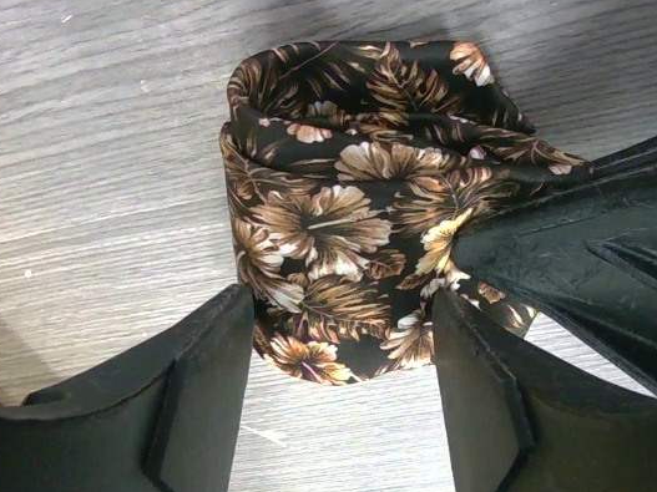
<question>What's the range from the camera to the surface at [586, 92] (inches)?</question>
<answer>approximately 5.5 in</answer>
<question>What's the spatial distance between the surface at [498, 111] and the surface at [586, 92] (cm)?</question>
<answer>approximately 3.0 cm</answer>
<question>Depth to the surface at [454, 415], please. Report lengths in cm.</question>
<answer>approximately 11.7 cm</answer>
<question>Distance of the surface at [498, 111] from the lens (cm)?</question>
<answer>approximately 13.1 cm</answer>
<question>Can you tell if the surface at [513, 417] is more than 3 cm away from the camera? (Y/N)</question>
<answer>Y</answer>
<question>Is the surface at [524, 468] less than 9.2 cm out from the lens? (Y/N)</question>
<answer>Y</answer>
